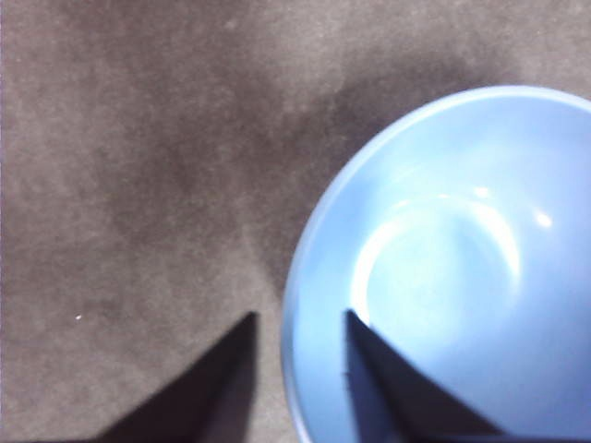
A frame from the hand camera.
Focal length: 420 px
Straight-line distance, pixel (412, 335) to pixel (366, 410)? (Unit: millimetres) It comes to 66 mm.
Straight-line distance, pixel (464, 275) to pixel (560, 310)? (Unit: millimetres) It comes to 37 mm.
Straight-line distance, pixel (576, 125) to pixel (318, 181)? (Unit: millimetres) It comes to 86 mm.
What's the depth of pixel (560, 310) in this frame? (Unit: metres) It's about 0.156 m away.
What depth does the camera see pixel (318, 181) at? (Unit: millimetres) Its depth is about 165 mm.
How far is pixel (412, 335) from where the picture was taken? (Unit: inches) Close to 6.1 in.
